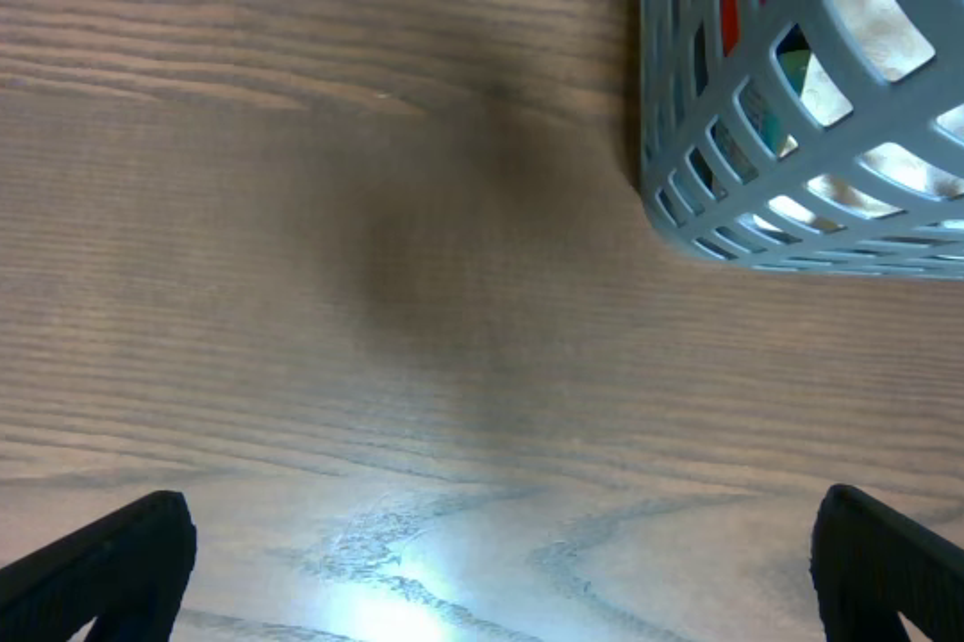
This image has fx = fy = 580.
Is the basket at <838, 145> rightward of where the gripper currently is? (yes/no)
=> yes
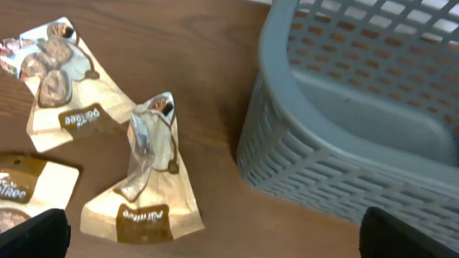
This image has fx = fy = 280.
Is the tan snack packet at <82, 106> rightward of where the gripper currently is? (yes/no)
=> no
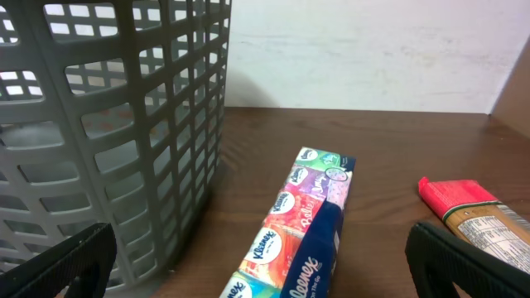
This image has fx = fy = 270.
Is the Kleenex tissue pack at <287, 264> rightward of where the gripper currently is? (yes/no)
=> yes
